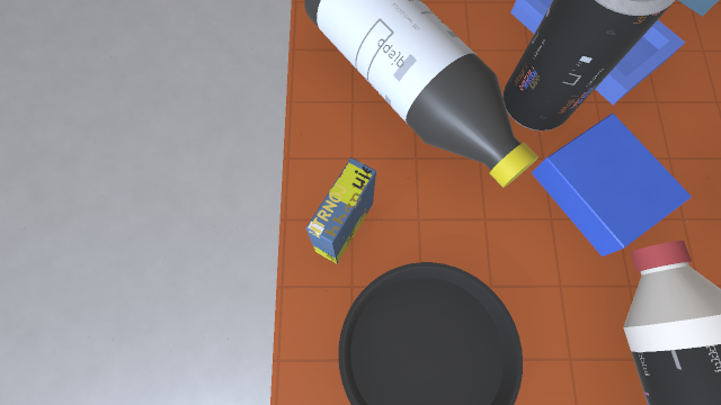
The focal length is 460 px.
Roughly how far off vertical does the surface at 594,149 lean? 90°
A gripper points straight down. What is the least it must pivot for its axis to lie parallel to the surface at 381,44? 49°
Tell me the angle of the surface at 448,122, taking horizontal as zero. 54°
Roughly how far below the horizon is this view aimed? 72°
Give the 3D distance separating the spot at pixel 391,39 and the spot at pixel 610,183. 6.8 inches
